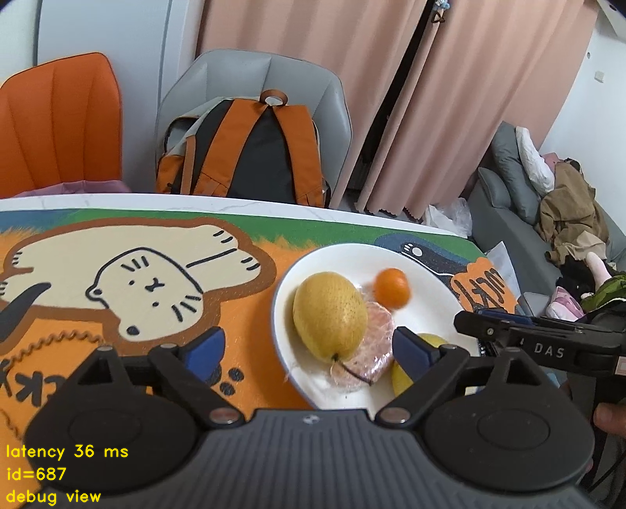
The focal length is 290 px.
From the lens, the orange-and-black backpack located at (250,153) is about 0.559 meters away.
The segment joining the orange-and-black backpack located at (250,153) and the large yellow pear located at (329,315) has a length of 0.456 meters.
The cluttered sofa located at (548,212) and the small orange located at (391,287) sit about 1.937 meters from each other.
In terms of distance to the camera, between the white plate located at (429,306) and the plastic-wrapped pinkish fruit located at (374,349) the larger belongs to the white plate.
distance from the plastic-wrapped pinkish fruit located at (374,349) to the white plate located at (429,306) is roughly 0.103 meters
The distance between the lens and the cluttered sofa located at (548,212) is 1.439 meters.
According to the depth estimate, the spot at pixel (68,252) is 0.245 meters from the camera.
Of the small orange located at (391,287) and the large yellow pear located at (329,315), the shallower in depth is the large yellow pear.
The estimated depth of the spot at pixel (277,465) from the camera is 0.042 meters.
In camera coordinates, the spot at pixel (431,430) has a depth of 0.050 meters.
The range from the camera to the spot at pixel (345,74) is 1.191 meters.
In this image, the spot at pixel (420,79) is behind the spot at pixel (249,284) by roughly 0.942 meters.
